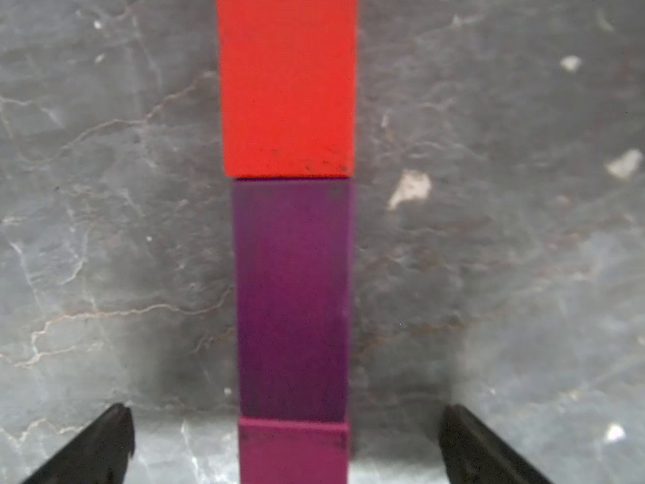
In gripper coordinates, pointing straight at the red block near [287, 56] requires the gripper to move up.
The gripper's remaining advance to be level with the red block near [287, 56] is 0.013 m.
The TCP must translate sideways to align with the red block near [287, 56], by 0.002 m to the left.
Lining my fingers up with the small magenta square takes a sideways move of 0.001 m to the left.
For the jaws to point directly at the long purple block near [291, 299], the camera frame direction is up.
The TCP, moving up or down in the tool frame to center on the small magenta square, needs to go 0.003 m down.
